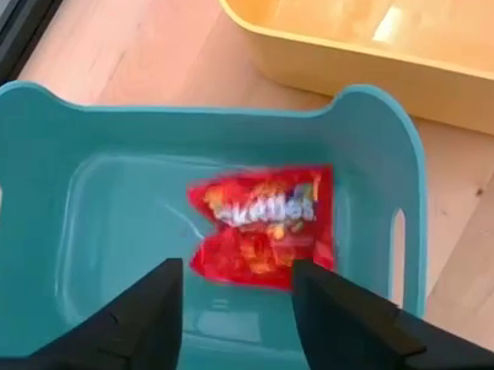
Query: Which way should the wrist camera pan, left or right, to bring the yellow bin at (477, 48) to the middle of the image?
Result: Right
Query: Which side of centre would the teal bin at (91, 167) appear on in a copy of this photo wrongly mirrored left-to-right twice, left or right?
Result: Left
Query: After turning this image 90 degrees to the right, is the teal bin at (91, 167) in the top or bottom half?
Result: Top
